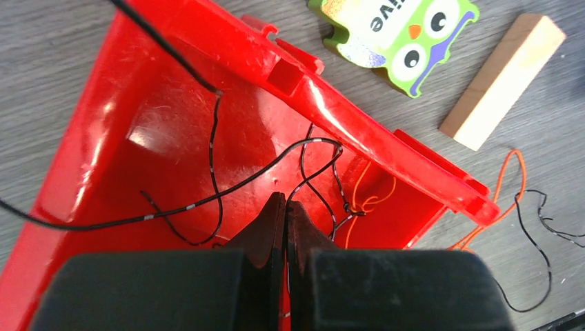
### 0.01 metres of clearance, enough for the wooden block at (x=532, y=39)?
No

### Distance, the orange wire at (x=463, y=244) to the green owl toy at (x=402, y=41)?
My estimate is 0.196 metres.

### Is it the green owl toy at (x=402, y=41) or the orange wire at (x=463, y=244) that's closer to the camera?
The green owl toy is in front.

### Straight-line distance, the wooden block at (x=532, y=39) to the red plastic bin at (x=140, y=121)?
It comes to 0.204 metres.

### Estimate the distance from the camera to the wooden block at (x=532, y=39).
Roughly 0.156 metres from the viewpoint.

